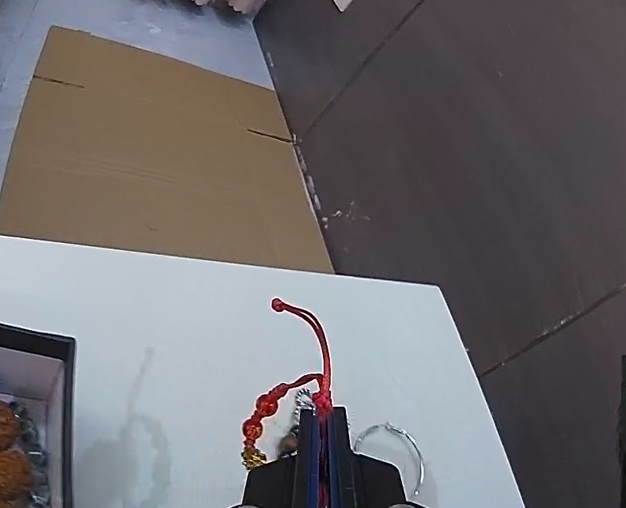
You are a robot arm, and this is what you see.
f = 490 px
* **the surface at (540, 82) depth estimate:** 73 cm
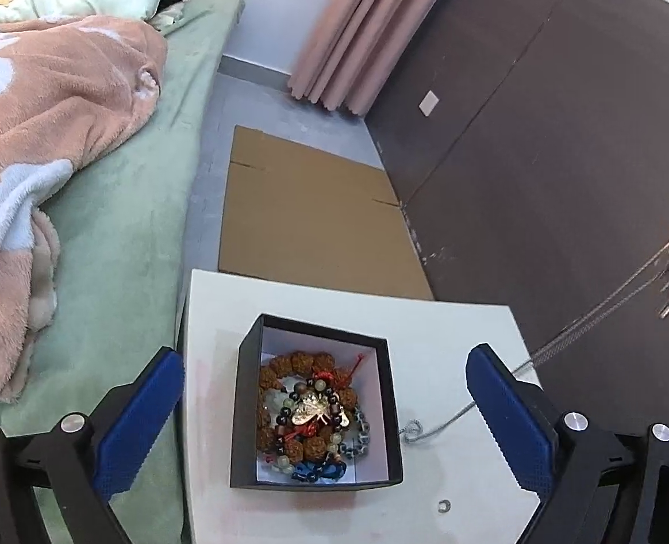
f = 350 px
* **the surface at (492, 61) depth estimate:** 99 cm
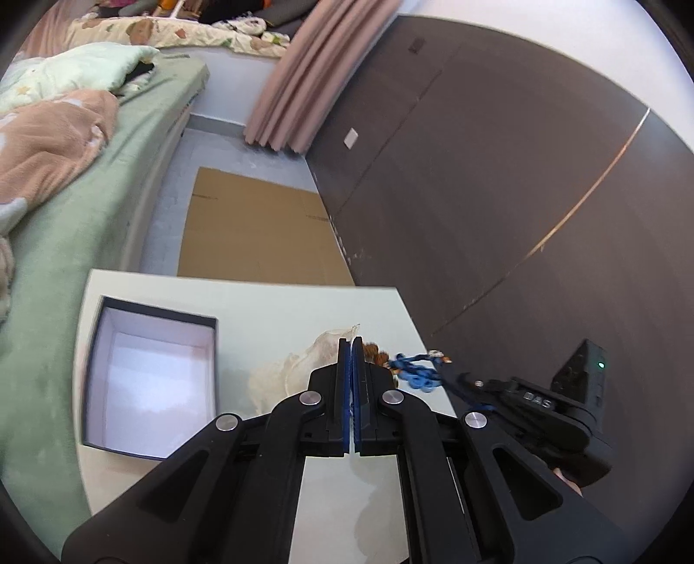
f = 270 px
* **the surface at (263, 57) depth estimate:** 107 cm
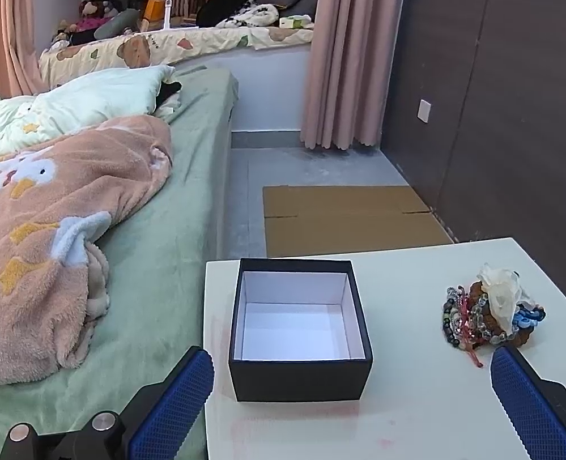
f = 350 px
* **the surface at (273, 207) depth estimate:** 139 cm
